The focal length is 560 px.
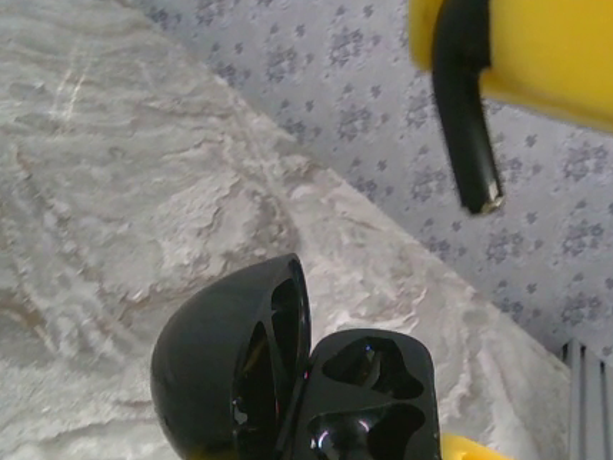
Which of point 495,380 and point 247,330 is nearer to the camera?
point 247,330

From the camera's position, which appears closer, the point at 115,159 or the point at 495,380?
the point at 115,159

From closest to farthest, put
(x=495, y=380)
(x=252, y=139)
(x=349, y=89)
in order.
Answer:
1. (x=495, y=380)
2. (x=252, y=139)
3. (x=349, y=89)

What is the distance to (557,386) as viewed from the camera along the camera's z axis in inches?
21.05

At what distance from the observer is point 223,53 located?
28.83 inches

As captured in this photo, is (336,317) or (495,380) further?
(495,380)

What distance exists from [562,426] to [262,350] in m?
0.50

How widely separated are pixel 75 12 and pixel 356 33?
29.5cm

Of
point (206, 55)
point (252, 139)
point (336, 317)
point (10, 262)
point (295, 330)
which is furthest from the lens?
point (206, 55)

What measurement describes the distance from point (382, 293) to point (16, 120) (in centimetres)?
31.0

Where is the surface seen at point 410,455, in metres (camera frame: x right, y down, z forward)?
(0.013, 0.029, 0.069)

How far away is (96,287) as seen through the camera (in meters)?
0.33

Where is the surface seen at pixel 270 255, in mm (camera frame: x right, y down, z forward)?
(-28, 20, 448)

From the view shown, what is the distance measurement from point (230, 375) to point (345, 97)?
64.5 centimetres

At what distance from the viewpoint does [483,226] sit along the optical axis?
0.65 metres

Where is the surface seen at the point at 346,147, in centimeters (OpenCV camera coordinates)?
(5.0, -10.1, 69.8)

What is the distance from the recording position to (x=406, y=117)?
2.151 feet

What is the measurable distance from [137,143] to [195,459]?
1.412 ft

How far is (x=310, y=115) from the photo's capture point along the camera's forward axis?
705 mm

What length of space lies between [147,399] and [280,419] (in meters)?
0.24

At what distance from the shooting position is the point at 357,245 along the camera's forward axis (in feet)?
1.74

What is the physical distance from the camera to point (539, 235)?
0.63m

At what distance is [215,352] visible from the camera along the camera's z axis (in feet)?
0.22
